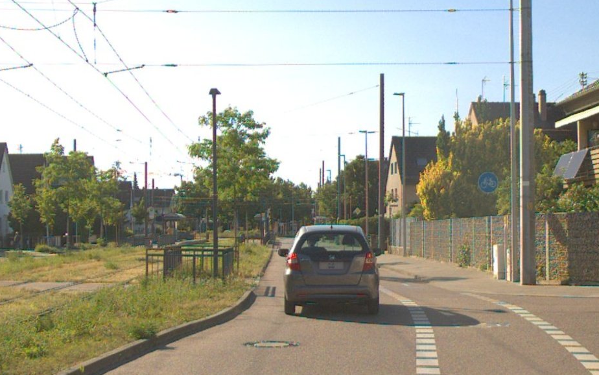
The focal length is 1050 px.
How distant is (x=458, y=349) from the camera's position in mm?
12998

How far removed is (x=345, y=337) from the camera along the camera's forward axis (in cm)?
1448

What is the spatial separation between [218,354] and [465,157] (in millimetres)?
43299

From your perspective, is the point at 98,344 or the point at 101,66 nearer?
the point at 98,344

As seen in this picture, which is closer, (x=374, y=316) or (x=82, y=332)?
(x=82, y=332)

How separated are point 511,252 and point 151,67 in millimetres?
11826

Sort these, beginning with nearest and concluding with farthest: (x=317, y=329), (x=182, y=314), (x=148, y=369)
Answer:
1. (x=148, y=369)
2. (x=317, y=329)
3. (x=182, y=314)

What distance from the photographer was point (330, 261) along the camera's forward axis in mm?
17146

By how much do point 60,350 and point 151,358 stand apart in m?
1.07

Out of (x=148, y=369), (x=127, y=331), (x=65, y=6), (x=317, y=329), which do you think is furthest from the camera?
(x=65, y=6)

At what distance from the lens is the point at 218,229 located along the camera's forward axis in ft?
82.8

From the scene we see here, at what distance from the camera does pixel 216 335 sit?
1457cm

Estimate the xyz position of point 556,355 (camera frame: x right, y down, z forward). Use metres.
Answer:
(3.10, 1.92, 12.51)

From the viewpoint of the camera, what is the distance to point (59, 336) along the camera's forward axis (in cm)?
1377

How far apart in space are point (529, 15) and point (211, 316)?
1628cm

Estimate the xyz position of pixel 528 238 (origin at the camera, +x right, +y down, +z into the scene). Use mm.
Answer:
(6382, 1346, 28931)

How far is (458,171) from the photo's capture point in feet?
180

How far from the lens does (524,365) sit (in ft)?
38.2

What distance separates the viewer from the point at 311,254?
18957mm

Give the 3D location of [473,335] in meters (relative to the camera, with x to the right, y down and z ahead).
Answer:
(2.44, 1.98, 14.60)

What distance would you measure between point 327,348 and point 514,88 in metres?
19.5

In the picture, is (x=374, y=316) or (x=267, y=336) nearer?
(x=267, y=336)

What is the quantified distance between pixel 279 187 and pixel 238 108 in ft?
48.1
